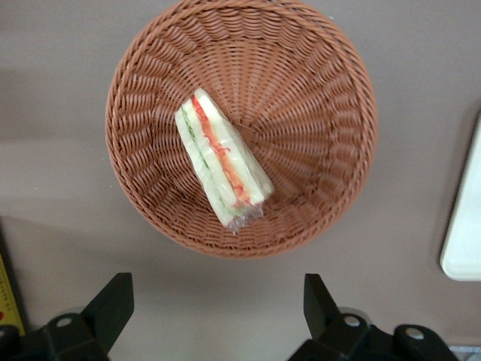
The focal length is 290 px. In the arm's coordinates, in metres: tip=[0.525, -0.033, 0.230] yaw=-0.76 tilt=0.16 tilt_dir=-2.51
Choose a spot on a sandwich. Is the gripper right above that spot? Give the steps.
Sandwich: pixel (222, 168)
Spot straight below the gripper: (231, 204)
Offset right in the image ≈ -0.010 m
Offset up in the image ≈ 0.026 m
Image right, in the arm's axes = (cos(yaw), sin(yaw)) = (cos(-0.76), sin(-0.76)) = (0.725, -0.689)
Image up, in the arm's axes = (-sin(yaw), cos(yaw)) = (0.689, 0.725)
Move = offset right × image right + offset up × image up = -0.010 × (0.725, -0.689) + 0.026 × (0.689, 0.725) = (0.011, 0.026) m
Target = tip + move = (0.525, -0.033) + (0.011, 0.026) = (0.536, -0.007) m
Distance to move = √(0.011² + 0.026²) = 0.028 m
Lined up (within 0.02 m)? 0.028 ≥ 0.02, so no
